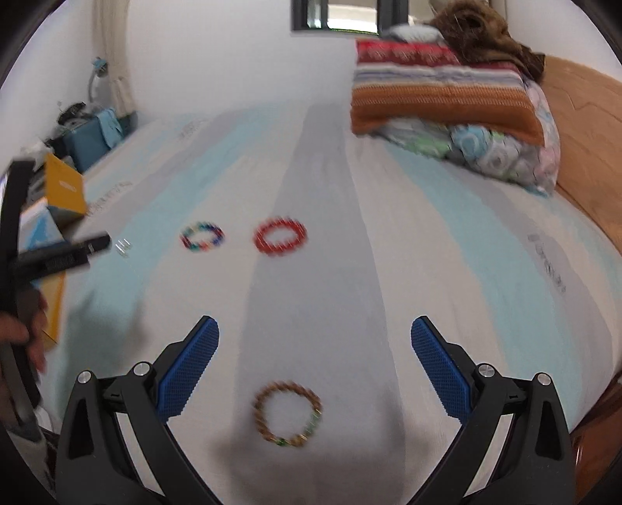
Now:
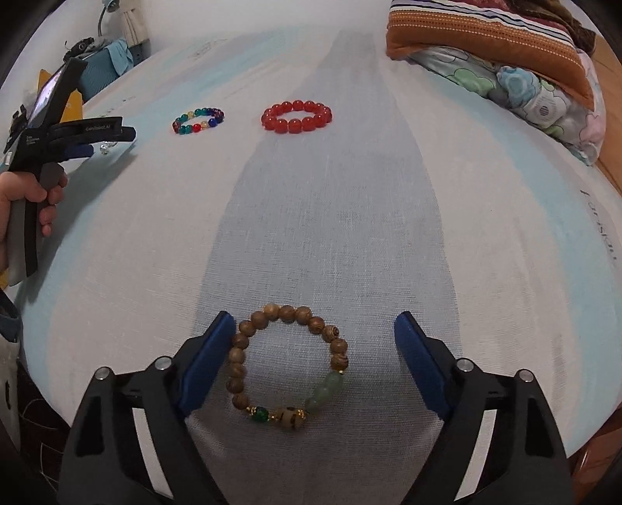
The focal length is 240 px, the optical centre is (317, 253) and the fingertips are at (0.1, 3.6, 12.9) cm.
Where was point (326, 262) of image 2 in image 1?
[310, 354]
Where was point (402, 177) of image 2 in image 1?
[359, 287]
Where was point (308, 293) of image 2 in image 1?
[300, 374]
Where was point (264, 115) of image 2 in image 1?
[255, 236]
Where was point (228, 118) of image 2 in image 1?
[227, 237]
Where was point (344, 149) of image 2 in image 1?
[318, 267]
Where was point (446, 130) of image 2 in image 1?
[397, 226]
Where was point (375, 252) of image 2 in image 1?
[341, 344]
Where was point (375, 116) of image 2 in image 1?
[340, 226]
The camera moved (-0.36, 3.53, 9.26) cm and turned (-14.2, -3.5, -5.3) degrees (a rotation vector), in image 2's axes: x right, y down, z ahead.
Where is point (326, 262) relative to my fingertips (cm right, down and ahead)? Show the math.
Same point in image 1: (310, 354)
Lens distortion: too large to triangulate
Depth by eye ≈ 13.1 cm
Right of the camera = (x - centre x) × depth / focal length = (326 - 317) × 13.1 / 240 = 0.5 cm
Down from the camera = (y - centre y) × depth / focal length = (262 - 253) × 13.1 / 240 = 0.5 cm
From the fingertips = (right, down, depth) - fingertips = (0.5, 0.5, 13.1) - (0.1, 3.6, 12.9) = (0.4, -3.1, 0.2) cm
If I closed now, would that point be between the fingertips? no
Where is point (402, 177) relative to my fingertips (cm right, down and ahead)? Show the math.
Same point in image 1: (359, 287)
Lens distortion: too large to triangulate
Depth by eye ≈ 17.3 cm
Right of the camera ≈ 6.6 cm
Down from the camera ≈ -5.9 cm
From the fingertips = (right, down, depth) - fingertips = (6.6, -5.9, 17.3) - (0.1, 3.6, 12.9) = (6.5, -9.5, 4.4) cm
If I closed now, would that point be between the fingertips? no
